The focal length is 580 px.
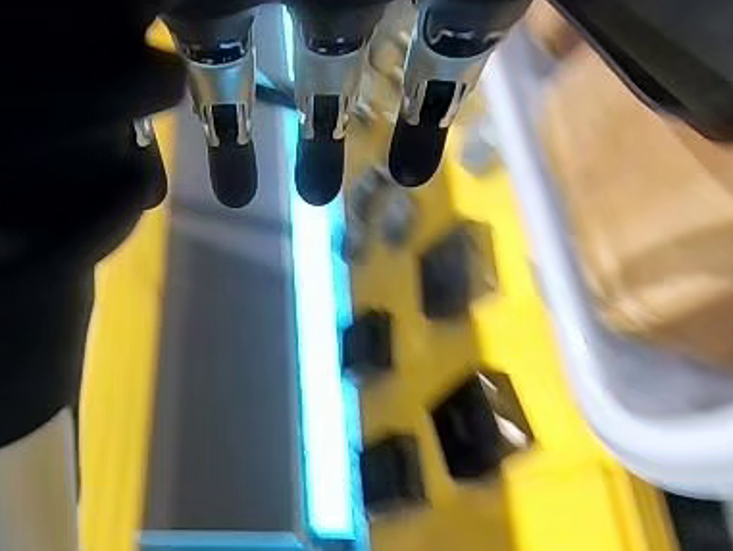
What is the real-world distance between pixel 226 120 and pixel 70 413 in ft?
0.28

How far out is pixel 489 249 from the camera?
76.9 cm

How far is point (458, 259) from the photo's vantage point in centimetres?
80.8

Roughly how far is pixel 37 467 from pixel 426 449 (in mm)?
749

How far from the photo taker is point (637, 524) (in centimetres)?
60.3

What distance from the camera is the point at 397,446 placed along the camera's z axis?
2.749 ft

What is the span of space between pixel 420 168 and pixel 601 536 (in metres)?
0.53

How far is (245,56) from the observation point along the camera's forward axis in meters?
0.13

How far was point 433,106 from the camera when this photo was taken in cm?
14.1

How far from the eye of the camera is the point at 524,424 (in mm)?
669

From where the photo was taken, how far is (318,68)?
0.442 feet

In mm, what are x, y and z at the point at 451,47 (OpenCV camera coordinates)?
(15, -43, 115)

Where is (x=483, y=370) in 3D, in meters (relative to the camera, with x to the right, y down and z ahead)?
(0.139, 0.117, 0.737)

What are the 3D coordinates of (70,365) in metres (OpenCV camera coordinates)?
(-0.043, 0.013, 0.079)

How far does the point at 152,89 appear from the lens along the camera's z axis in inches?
2.65

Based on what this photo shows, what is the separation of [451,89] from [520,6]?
0.138ft
